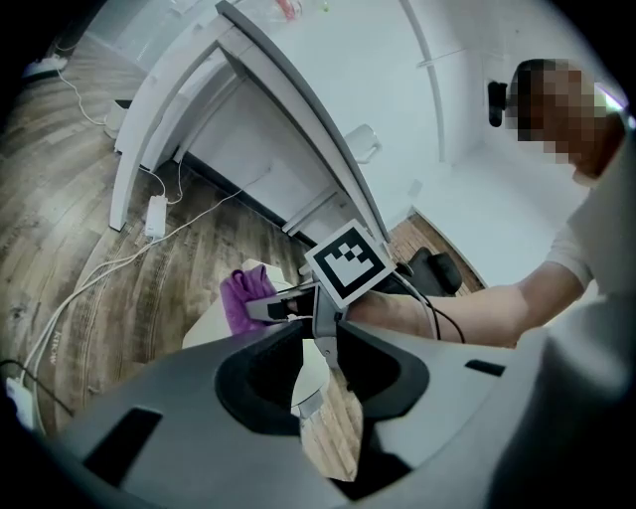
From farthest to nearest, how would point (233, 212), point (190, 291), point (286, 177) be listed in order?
1. point (286, 177)
2. point (233, 212)
3. point (190, 291)

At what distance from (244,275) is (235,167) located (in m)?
1.147

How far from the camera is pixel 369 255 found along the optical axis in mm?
137

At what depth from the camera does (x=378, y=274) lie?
13.2cm

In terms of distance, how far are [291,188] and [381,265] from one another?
4.336 ft

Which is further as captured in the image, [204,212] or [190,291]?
[204,212]

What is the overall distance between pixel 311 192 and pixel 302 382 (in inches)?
55.54

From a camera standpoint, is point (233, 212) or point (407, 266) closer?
point (407, 266)

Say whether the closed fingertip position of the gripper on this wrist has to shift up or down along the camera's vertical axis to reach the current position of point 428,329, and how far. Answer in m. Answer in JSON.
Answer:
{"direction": "down", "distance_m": 0.038}

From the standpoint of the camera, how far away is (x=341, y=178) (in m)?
0.512

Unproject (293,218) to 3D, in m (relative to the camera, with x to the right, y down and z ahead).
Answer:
(-0.254, -0.331, 1.521)

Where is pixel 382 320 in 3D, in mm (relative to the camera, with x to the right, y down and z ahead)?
(71, 79, 152)

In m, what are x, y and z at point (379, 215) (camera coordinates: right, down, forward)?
(0.293, -0.169, 0.688)

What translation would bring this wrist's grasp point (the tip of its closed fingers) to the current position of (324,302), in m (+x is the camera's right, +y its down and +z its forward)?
(-0.002, -0.003, 0.030)

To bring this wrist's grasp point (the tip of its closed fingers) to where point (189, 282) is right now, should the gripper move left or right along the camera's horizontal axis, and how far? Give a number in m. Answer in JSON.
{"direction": "left", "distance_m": 0.532}

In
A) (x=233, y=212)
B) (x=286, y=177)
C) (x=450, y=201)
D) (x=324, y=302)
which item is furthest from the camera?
(x=450, y=201)

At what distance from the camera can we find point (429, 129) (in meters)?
1.141

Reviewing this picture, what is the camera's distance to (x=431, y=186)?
1756 mm

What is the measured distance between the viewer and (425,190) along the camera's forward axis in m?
1.795

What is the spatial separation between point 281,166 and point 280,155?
0.091 metres

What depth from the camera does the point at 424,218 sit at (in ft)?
5.544

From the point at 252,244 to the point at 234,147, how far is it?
0.717 metres

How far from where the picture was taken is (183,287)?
1.518 feet

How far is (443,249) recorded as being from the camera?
1.491 metres

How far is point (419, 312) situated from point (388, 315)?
0.039 metres

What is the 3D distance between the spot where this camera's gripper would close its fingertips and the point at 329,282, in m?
0.036

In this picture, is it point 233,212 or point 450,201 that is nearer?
point 233,212
